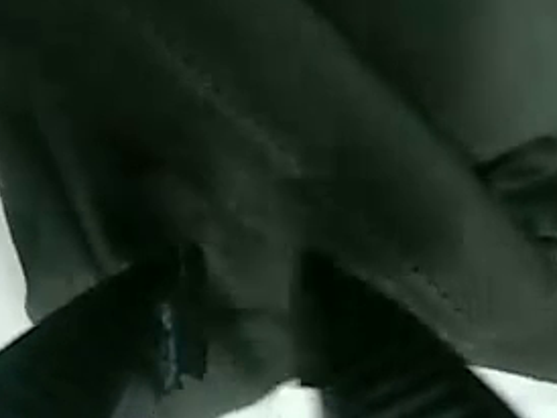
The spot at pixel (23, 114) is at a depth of 5.5 inches.
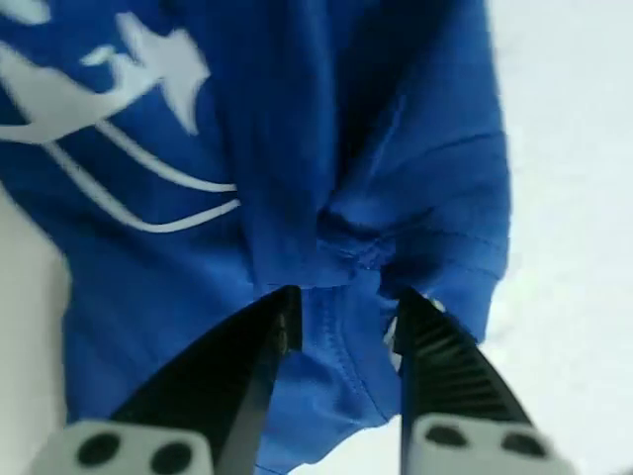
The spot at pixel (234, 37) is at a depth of 5.5 inches.
